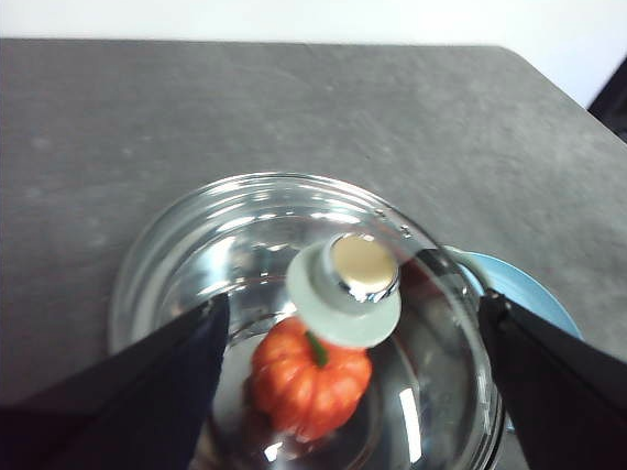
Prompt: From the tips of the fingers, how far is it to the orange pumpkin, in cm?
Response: 20.7 cm

